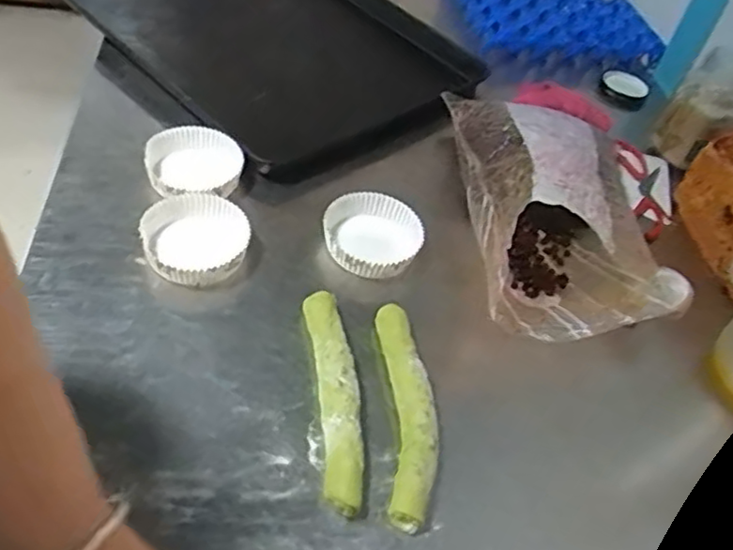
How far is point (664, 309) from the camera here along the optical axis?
0.585 meters

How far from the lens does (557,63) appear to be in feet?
3.451

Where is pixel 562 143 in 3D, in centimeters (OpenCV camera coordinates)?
(19.8, -13.3, 67.1)

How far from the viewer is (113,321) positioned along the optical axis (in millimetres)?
571

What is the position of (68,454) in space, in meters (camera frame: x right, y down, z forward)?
(-0.142, 0.086, 0.317)

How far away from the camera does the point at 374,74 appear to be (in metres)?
1.002

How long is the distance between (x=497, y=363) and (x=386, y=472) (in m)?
0.182

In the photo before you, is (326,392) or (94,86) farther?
(94,86)

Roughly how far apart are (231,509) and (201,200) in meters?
0.308

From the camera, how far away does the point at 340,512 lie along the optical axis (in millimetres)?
490

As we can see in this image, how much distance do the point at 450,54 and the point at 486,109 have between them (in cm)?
24.2

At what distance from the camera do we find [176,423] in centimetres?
51.7

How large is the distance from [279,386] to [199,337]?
0.087 meters

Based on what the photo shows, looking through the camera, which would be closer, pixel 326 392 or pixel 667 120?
pixel 326 392

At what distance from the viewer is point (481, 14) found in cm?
105.0

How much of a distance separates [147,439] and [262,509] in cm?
10.4

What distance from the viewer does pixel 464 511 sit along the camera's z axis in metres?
0.511

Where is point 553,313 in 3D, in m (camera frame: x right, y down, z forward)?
(0.178, 0.036, 0.633)

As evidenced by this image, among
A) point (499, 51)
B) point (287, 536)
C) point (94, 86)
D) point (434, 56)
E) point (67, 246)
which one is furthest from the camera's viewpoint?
point (499, 51)

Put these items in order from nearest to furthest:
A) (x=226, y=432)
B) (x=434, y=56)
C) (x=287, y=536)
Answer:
(x=287, y=536)
(x=226, y=432)
(x=434, y=56)

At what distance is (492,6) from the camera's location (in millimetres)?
1046

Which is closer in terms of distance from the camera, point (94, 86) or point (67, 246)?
point (67, 246)

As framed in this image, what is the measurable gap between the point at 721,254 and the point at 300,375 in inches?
18.61
